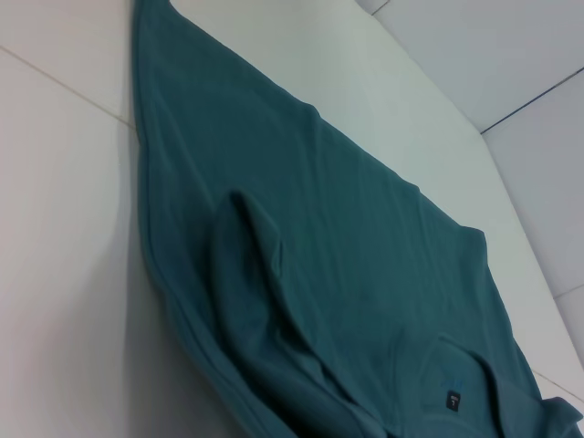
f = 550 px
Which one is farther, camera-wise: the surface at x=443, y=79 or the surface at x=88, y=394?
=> The surface at x=443, y=79
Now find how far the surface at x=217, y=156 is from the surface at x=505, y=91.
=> About 84.9 centimetres
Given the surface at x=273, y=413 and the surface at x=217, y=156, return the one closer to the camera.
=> The surface at x=273, y=413
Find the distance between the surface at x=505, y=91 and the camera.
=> About 104.9 centimetres
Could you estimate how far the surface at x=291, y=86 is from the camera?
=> About 51.8 centimetres
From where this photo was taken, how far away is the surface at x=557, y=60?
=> About 100.0 centimetres
